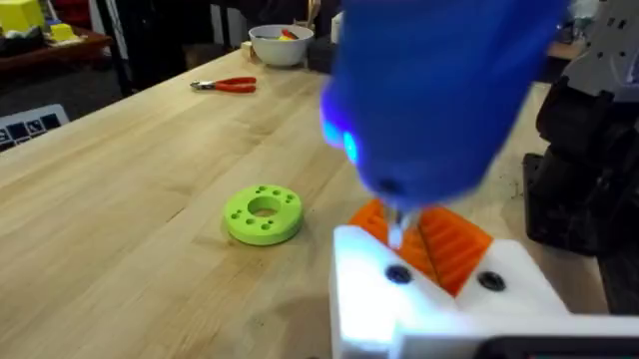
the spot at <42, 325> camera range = 12in
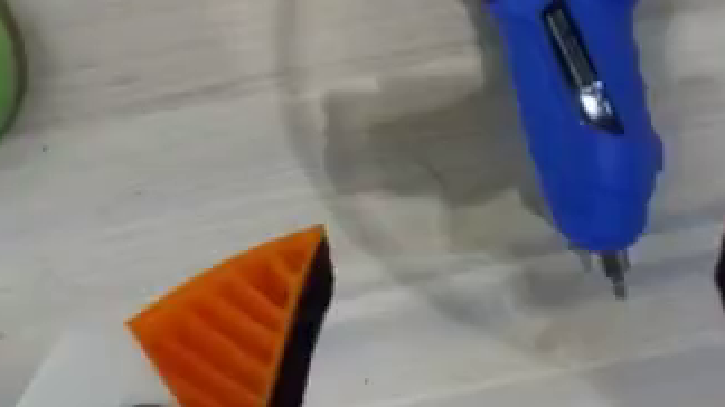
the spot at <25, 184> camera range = 14in
